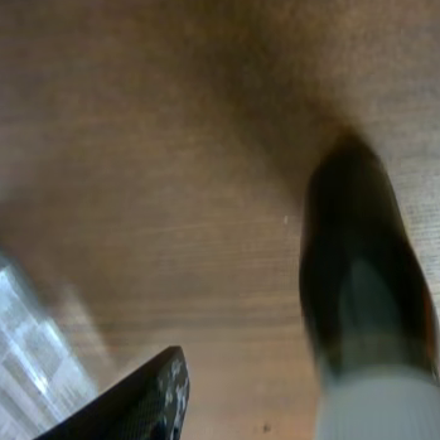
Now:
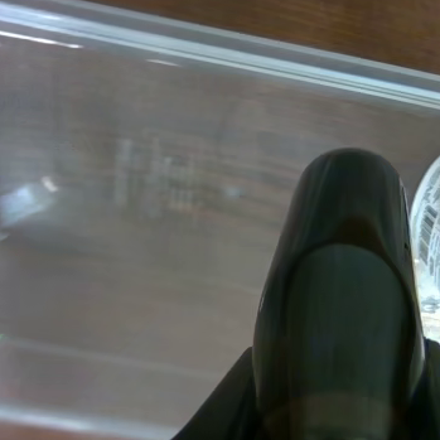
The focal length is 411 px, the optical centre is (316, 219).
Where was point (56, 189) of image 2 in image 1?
out of view
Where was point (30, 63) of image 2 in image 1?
out of view
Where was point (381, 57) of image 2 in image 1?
out of view
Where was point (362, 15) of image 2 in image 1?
out of view
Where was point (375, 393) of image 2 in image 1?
on the gripper
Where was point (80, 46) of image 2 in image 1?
out of view
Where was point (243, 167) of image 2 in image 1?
out of view
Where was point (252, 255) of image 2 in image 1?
out of view
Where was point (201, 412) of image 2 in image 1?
on the gripper
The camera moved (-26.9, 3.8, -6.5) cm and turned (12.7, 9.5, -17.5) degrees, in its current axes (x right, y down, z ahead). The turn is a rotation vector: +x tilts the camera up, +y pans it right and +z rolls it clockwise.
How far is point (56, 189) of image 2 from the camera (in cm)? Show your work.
In image 1: out of view, so can't triangulate
Depth by eye ≈ 21.4 cm
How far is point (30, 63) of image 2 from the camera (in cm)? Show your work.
In image 1: out of view, so can't triangulate
Depth by eye ≈ 19.4 cm
